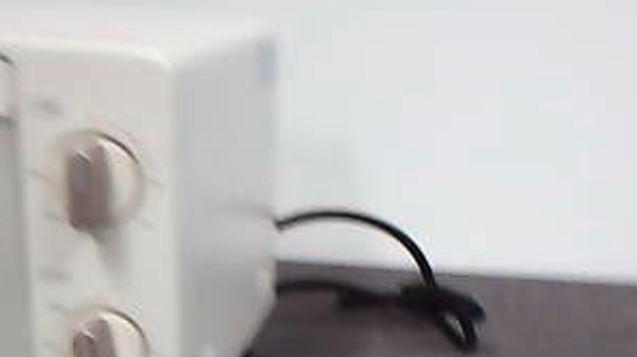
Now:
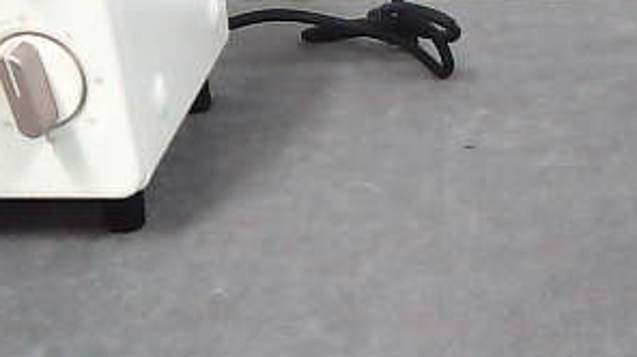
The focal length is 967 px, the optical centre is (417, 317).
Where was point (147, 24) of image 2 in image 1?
[205, 302]
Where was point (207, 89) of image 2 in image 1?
[249, 353]
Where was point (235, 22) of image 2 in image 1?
[281, 289]
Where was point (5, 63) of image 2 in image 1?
[81, 337]
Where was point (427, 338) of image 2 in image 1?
out of view
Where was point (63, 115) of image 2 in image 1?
out of view
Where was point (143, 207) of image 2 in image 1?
out of view
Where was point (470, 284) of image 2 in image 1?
out of view
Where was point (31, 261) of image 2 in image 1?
out of view
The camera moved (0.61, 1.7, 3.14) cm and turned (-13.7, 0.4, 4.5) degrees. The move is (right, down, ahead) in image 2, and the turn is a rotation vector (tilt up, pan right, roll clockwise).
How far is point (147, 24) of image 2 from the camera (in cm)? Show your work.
In image 1: (205, 302)
Lens distortion: small
With the camera's turn undone = (205, 302) rotated by (13.7, -0.4, -4.5) degrees = (181, 83)
Shift in y = 83 − 24 = 59 px
Pixels from centre = 83 − 317 = -234 px
Depth = (focal length × move down − pixels from centre × move ahead) ÷ shift = (967 × 1.7 − (-234) × 3.14) ÷ 59 = (1643.9 − (-734.76)) ÷ 59 = 2378.66 ÷ 59 = 40.3 cm
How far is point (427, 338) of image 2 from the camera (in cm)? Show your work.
In image 1: out of view, so can't triangulate
Depth ≈ 37.2 cm
